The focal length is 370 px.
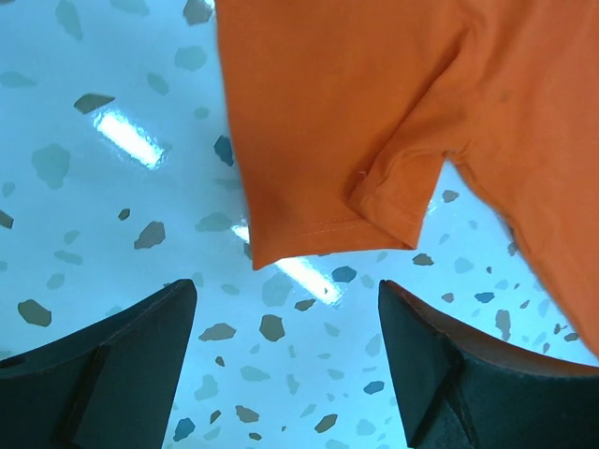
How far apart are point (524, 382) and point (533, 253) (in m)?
0.235

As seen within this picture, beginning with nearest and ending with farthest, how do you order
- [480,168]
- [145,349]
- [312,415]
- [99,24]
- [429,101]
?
1. [145,349]
2. [99,24]
3. [429,101]
4. [480,168]
5. [312,415]

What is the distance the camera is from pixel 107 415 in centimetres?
8.1

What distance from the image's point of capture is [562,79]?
0.700ft

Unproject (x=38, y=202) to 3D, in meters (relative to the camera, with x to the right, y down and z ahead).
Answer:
(-0.137, -0.013, 0.185)

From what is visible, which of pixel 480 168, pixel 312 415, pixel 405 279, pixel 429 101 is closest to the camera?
pixel 429 101

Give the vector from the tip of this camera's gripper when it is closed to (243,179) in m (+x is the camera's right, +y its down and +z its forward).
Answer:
(-0.025, -0.051, 0.050)

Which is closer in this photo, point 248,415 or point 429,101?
point 429,101

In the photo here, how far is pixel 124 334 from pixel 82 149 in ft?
0.426

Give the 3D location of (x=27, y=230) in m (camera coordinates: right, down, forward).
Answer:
(-0.145, 0.002, 0.188)

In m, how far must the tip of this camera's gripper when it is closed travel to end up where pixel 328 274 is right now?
0.085

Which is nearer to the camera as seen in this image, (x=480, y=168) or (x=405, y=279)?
(x=480, y=168)

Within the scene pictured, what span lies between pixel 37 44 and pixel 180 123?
68mm

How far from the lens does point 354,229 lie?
0.219m

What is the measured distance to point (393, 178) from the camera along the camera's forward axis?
19.8 centimetres

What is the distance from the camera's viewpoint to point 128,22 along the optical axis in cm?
16.6

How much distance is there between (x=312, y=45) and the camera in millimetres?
182

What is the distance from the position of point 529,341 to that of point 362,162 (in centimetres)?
20.7

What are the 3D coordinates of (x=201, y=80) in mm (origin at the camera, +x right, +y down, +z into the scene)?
(-51, -73, 180)

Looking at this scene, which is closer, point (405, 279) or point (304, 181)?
point (304, 181)

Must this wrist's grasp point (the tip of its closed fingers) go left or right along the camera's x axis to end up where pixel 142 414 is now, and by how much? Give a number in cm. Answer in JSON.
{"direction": "left", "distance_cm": 3.6}

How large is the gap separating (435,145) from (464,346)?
0.133 m

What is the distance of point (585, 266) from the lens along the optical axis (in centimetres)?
26.6

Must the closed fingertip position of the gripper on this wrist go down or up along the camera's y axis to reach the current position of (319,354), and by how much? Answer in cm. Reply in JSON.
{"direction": "down", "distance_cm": 6.2}

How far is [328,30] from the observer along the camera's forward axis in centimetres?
18.1

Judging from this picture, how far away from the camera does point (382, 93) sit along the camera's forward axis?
0.640 feet

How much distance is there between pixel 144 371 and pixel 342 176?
143mm
